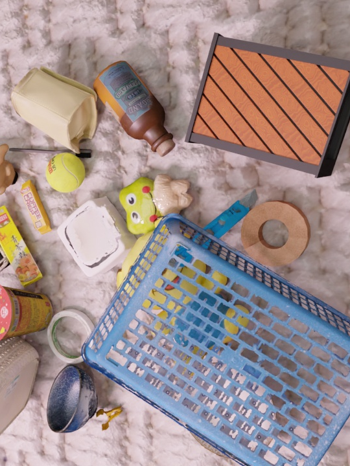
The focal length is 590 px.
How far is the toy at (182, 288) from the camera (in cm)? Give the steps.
Edges: (139, 257), (247, 324)
Real span ≈ 19.5 cm
Apparent span = √((247 − 139)² + (324 − 257)²) = 127 px
Depth = focal length × real span / apparent span = 590 × 19.5 / 127 = 90.6 cm
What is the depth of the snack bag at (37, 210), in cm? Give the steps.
Edges: (24, 182), (46, 233)
Real span ≈ 9.8 cm
Apparent span = √((46 − 24)² + (233 − 182)²) = 56 px
Depth = focal length × real span / apparent span = 590 × 9.8 / 56 = 103.2 cm
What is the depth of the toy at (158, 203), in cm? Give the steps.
Edges: (125, 222), (189, 181)
Real span ≈ 11.8 cm
Apparent span = √((189 − 125)² + (222 − 181)²) = 76 px
Depth = focal length × real span / apparent span = 590 × 11.8 / 76 = 91.6 cm
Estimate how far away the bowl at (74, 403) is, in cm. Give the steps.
Edges: (71, 364), (71, 432)
Real span ≈ 11.7 cm
Apparent span = 432 − 364 = 68 px
Depth = focal length × real span / apparent span = 590 × 11.7 / 68 = 101.5 cm
